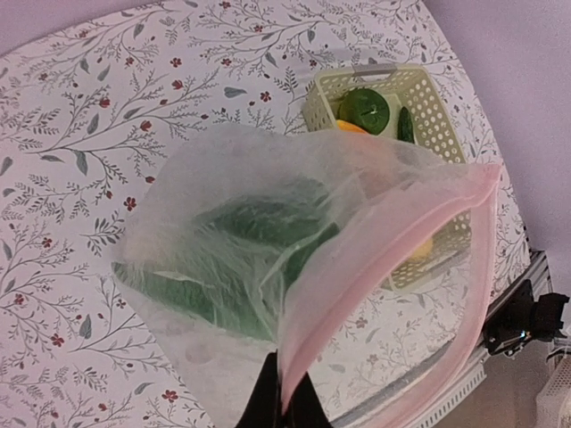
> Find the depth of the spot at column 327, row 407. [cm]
37.0 centimeters, roughly.
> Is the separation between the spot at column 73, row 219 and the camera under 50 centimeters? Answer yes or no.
Yes
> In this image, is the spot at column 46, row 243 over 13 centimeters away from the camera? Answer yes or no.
Yes
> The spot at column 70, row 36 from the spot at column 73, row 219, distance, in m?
Around 0.297 meters, point to point.
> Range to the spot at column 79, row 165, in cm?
That's 33.2 centimeters.
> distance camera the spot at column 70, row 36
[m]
Roughly 0.346 meters from the viewpoint.
